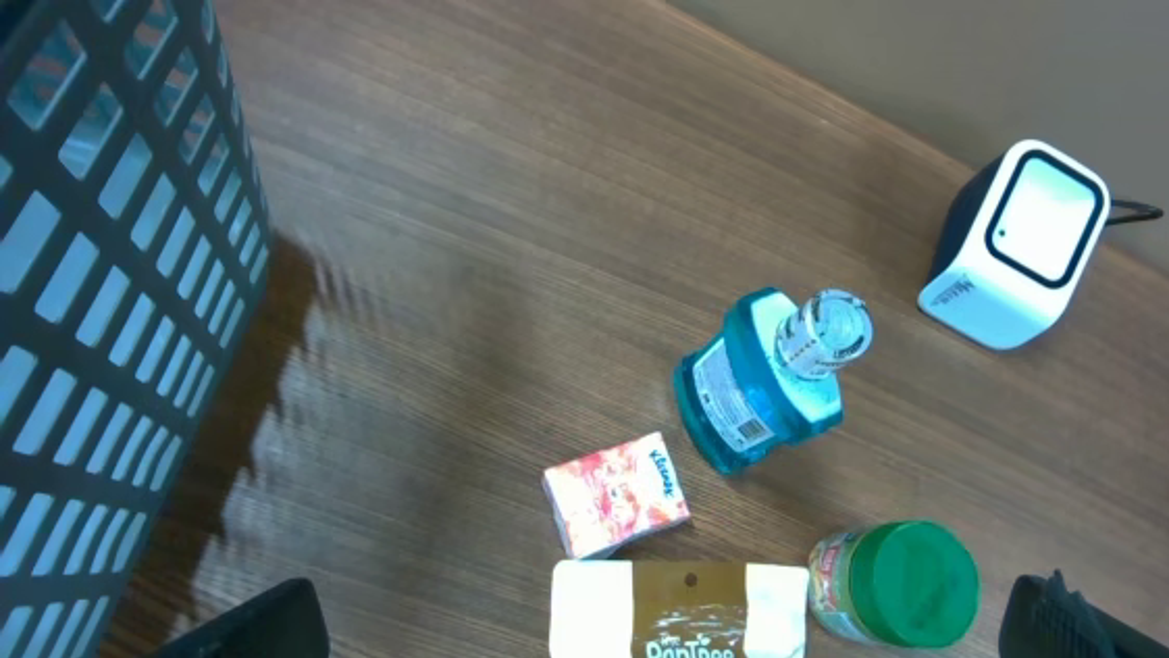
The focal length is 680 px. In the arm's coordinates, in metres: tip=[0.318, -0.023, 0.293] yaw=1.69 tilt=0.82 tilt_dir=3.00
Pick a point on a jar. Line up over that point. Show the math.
Jar: at (895, 575)
Going straight down, the gripper lands at: (518, 606)
Offset right in the picture ≈ 0.186 m
Offset up in the picture ≈ 0.016 m
Picture right, in the arm's axes = (cos(yaw), sin(yaw)) = (cos(1.69), sin(1.69)) = (-0.119, 0.993)
Picture up, in the arm's axes = (-sin(yaw), cos(yaw)) = (-0.993, -0.119)
Move = offset right × picture right + offset up × picture up = 0.186 × (-0.119, 0.993) + 0.016 × (-0.993, -0.119) = (-0.038, 0.183) m
Target = tip + move = (0.318, -0.023) + (-0.038, 0.183) = (0.280, 0.160) m
Distance to move = √((-0.038)² + 0.183²) = 0.187 m
Lined up to begin with (within 0.02 m)? 0.187 ≥ 0.02, so no
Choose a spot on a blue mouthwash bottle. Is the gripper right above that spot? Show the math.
Blue mouthwash bottle: at (756, 382)
Going straight down, the gripper lands at: (518, 606)
Offset right in the picture ≈ 0.095 m
Offset up in the picture ≈ 0.102 m
Picture right, in the arm's axes = (cos(yaw), sin(yaw)) = (cos(1.69), sin(1.69)) = (-0.119, 0.993)
Picture up, in the arm's axes = (-sin(yaw), cos(yaw)) = (-0.993, -0.119)
Move = offset right × picture right + offset up × picture up = 0.095 × (-0.119, 0.993) + 0.102 × (-0.993, -0.119) = (-0.113, 0.082) m
Target = tip + move = (0.318, -0.023) + (-0.113, 0.082) = (0.205, 0.059) m
Distance to move = √((-0.113)² + 0.082²) = 0.140 m
Lined up (within 0.02 m)? 0.140 ≥ 0.02, so no
